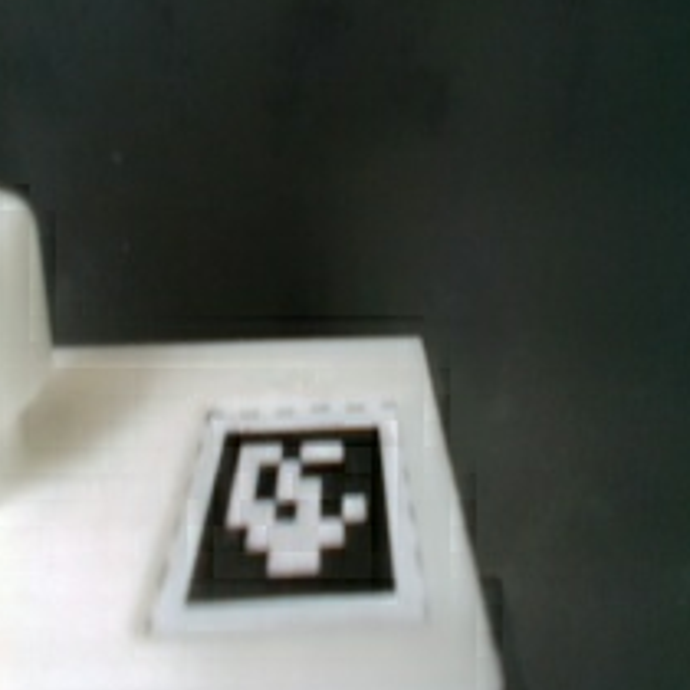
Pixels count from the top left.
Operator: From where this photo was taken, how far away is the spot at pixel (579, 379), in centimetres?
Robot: 13.6cm.
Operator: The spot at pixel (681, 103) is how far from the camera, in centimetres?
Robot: 12.1cm.
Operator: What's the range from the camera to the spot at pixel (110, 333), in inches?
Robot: 5.2in.
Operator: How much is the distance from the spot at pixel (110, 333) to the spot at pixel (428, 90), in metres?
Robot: 0.086m.
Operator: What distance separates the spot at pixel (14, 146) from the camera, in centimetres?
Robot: 12.2cm.
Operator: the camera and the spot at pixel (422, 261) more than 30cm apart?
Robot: Nope.
